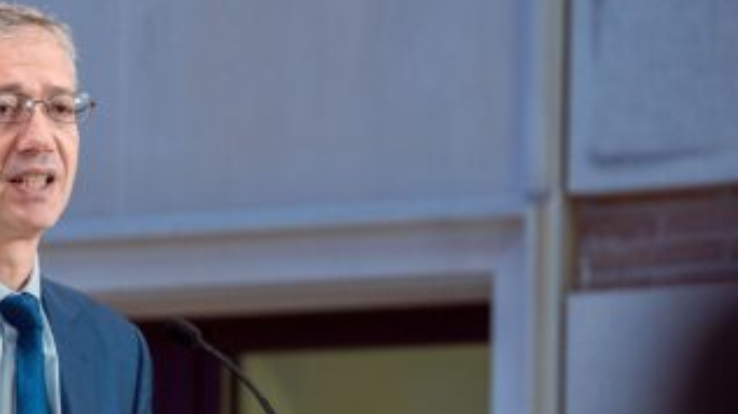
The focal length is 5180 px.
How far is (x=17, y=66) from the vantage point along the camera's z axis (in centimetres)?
515

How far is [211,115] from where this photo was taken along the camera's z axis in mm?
11633

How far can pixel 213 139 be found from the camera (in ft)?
38.1

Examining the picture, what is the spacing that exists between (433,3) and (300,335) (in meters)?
0.90

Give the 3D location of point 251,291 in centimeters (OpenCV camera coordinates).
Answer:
(-26, 19, 1156)

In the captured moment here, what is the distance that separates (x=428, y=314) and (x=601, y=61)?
3.02 feet

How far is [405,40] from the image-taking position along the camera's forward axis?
37.4 ft

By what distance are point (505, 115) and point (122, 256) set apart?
1019mm

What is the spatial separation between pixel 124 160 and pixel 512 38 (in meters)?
1.01

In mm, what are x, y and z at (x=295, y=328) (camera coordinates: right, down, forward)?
(-168, 277, 11824)

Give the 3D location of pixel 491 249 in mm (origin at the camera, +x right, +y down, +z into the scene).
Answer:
(265, 91, 11194)

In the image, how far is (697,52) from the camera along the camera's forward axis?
10.8 m

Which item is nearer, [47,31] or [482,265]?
[47,31]

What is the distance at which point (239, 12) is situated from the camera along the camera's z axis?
1162 cm

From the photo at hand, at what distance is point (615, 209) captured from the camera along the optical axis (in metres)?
11.0

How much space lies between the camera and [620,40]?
11.0 meters

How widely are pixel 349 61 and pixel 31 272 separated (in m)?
6.35

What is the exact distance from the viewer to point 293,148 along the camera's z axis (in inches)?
453

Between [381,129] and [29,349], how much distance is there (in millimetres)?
6336

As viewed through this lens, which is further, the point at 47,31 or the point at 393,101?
the point at 393,101
